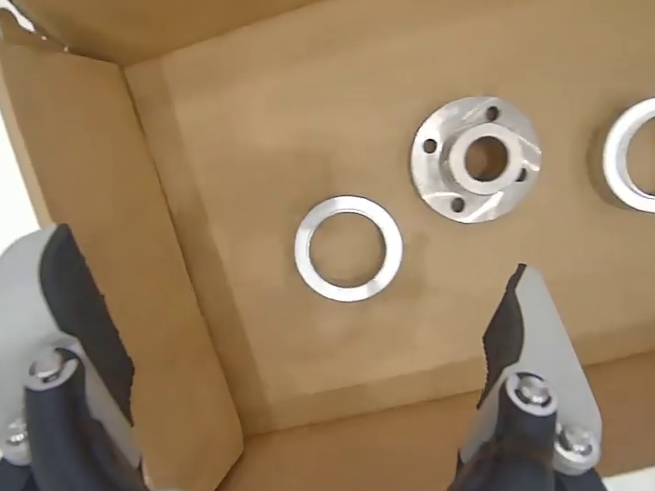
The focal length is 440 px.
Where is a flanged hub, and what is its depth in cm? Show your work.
Pixel: (445, 192)
Endpoints: (432, 209), (515, 108)
Span in the image = √((515 - 432)² + (209 - 108)²) = 131 px
Actual span ≈ 5.6 cm
Depth = focal length × actual span / span in the image = 440 × 5.6 / 131 = 18.8 cm
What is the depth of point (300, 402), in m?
0.227
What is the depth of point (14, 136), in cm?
15.2
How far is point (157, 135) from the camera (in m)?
0.212
